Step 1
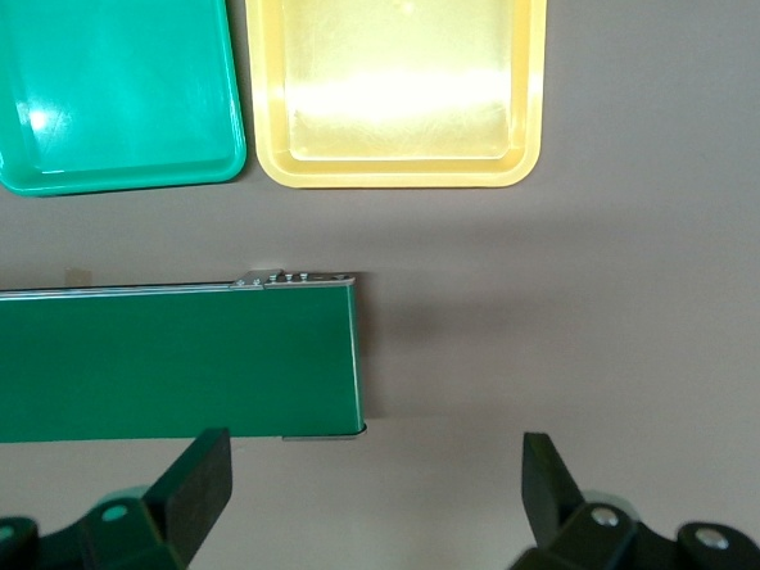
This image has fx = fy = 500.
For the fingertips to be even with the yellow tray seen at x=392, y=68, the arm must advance 0.333 metres.
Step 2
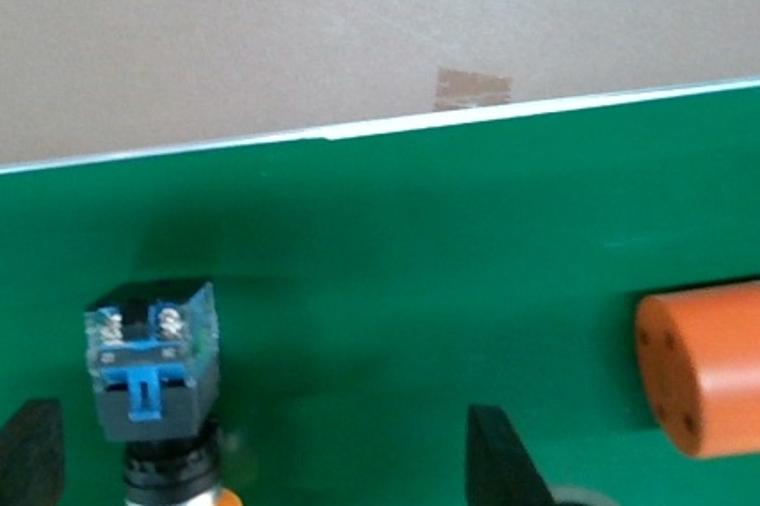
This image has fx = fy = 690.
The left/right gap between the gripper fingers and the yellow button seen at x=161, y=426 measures 0.030 metres to the left.
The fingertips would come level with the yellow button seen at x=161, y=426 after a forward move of 0.015 metres.
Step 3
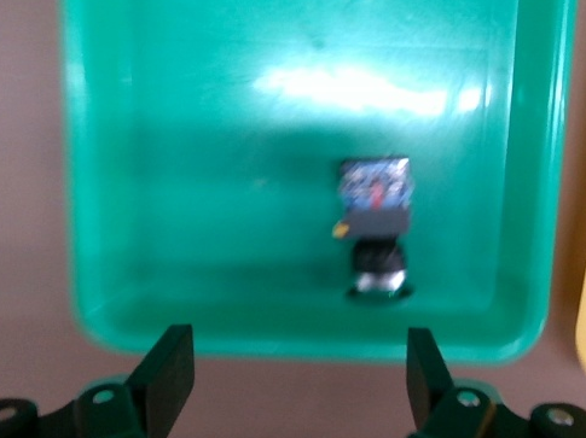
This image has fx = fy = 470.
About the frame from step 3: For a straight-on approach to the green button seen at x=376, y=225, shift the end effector 0.033 metres to the right and 0.028 metres up.
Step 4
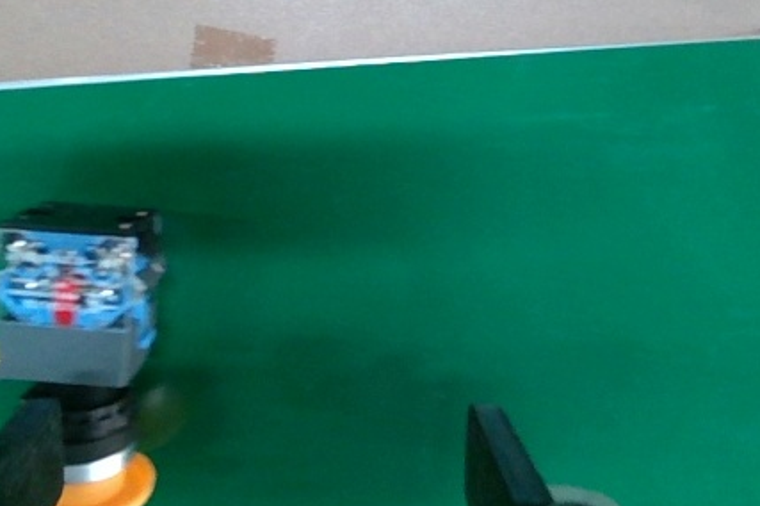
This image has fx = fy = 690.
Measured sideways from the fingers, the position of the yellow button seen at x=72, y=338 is 0.046 metres to the left.
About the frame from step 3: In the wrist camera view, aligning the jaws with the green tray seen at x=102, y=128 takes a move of 0.110 metres to the left and 0.076 metres up.
